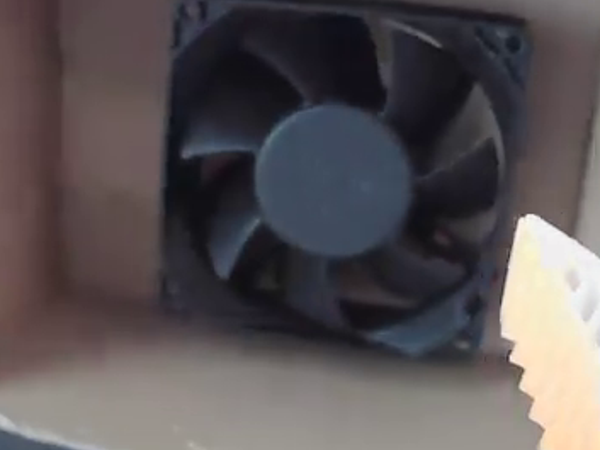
**Question:** I need the width of the black cooling fan located at (342, 163).
1) 4.4 cm
2) 9.1 cm
3) 19.1 cm
4) 2.1 cm
**Answer:** 2

**Question:** Give me the depth of the black cooling fan located at (342, 163).
1) 92.8 cm
2) 23.9 cm
3) 182.8 cm
4) 47.1 cm
**Answer:** 2

